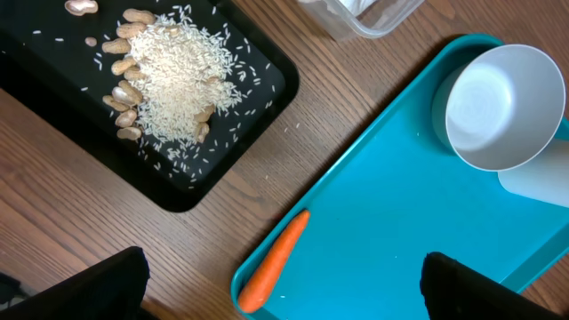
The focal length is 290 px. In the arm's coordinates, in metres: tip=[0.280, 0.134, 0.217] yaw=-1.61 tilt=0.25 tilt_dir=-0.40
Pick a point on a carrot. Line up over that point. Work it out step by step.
Carrot: pixel (255, 292)
Going straight down, the gripper lands at: (265, 146)
Gap right in the picture: about -0.013 m
Gap up in the picture: about -0.161 m
Picture right, in the arm's axes = (cos(yaw), sin(yaw)) = (cos(-1.61), sin(-1.61)) = (-0.039, -0.999)
Picture up, in the arm's axes = (-sin(yaw), cos(yaw)) = (0.999, -0.039)
Move = gap right * picture right + gap up * picture up = -0.013 * (-0.039, -0.999) + (-0.161) * (0.999, -0.039) = (-0.160, 0.019) m
Goal = tip + move = (0.280, 0.134) + (-0.160, 0.019) = (0.120, 0.153) m
Distance to move = sqrt((-0.160)^2 + 0.019^2) = 0.161 m
Lined up to begin with (within 0.02 m)? 0.161 >= 0.02, so no
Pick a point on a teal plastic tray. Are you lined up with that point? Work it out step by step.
Teal plastic tray: pixel (400, 203)
Going straight down, the gripper lands at: (265, 146)
Gap right in the picture: about 0.158 m
Gap up in the picture: about -0.068 m
Picture right, in the arm's axes = (cos(yaw), sin(yaw)) = (cos(-1.61), sin(-1.61)) = (-0.039, -0.999)
Picture up, in the arm's axes = (-sin(yaw), cos(yaw)) = (0.999, -0.039)
Move = gap right * picture right + gap up * picture up = 0.158 * (-0.039, -0.999) + (-0.068) * (0.999, -0.039) = (-0.074, -0.155) m
Goal = tip + move = (0.280, 0.134) + (-0.074, -0.155) = (0.206, -0.021) m
Distance to move = sqrt((-0.074)^2 + (-0.155)^2) = 0.172 m
Lined up (within 0.02 m)? 0.172 >= 0.02, so no
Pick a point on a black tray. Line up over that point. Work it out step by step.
Black tray: pixel (48, 67)
Going straight down, the gripper lands at: (265, 146)
Gap right in the picture: about -0.210 m
Gap up in the picture: about 0.079 m
Picture right, in the arm's axes = (cos(yaw), sin(yaw)) = (cos(-1.61), sin(-1.61)) = (-0.039, -0.999)
Picture up, in the arm's axes = (-sin(yaw), cos(yaw)) = (0.999, -0.039)
Move = gap right * picture right + gap up * picture up = -0.210 * (-0.039, -0.999) + 0.079 * (0.999, -0.039) = (0.087, 0.207) m
Goal = tip + move = (0.280, 0.134) + (0.087, 0.207) = (0.367, 0.341) m
Distance to move = sqrt(0.087^2 + 0.207^2) = 0.225 m
Lined up to begin with (within 0.02 m)? 0.225 >= 0.02, so no
